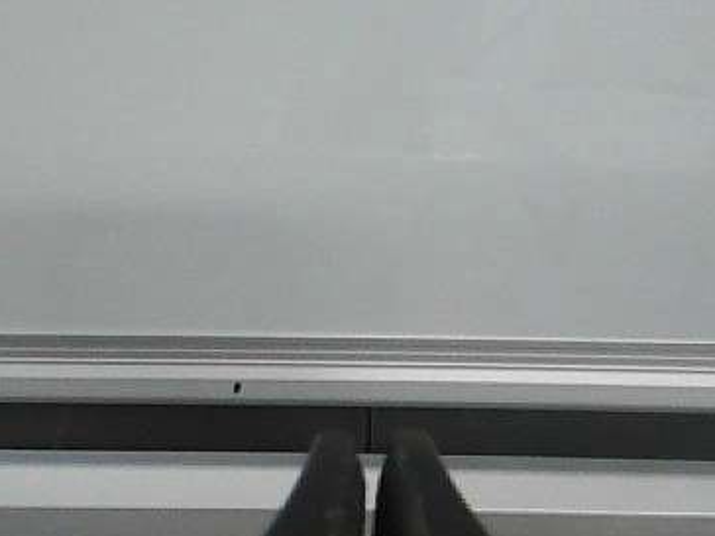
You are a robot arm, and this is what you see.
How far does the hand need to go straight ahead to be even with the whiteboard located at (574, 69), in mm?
about 97 mm
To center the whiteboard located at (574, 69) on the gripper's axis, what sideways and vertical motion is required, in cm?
4.3 cm to the right; 3.3 cm up
